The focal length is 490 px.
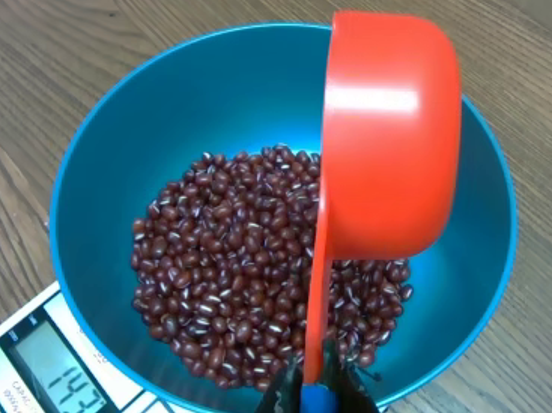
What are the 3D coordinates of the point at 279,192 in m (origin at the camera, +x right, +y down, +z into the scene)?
(0.002, -0.007, 0.240)

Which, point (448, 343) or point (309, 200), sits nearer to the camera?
point (448, 343)

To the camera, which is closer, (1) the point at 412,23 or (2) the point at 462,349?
(1) the point at 412,23

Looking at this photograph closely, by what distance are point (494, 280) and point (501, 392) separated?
0.109 meters

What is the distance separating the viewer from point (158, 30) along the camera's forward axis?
0.371 meters

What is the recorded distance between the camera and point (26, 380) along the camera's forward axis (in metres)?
0.233

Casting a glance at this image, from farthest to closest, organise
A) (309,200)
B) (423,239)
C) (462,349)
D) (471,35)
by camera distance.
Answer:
1. (471,35)
2. (309,200)
3. (462,349)
4. (423,239)

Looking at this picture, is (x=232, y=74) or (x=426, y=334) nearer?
(x=426, y=334)

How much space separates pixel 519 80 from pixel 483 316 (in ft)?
0.848

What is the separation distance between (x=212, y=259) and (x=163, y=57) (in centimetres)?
8.7

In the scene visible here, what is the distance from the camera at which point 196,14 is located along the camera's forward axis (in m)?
0.380

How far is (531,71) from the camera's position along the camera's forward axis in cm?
34.9

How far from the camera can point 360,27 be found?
0.106 meters

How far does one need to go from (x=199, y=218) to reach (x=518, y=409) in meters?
0.184

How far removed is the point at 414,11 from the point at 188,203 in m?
0.261

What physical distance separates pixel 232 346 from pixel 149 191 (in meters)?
0.085

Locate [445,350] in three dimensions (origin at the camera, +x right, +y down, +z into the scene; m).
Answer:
(0.056, 0.047, 0.154)

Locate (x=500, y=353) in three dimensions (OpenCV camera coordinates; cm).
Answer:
(11.9, 7.8, 24.6)

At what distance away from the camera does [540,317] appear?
255 mm

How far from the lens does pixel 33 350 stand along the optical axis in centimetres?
23.8

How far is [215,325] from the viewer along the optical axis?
0.198 m

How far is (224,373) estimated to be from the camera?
192mm

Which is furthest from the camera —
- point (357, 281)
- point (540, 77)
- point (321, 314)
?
point (540, 77)
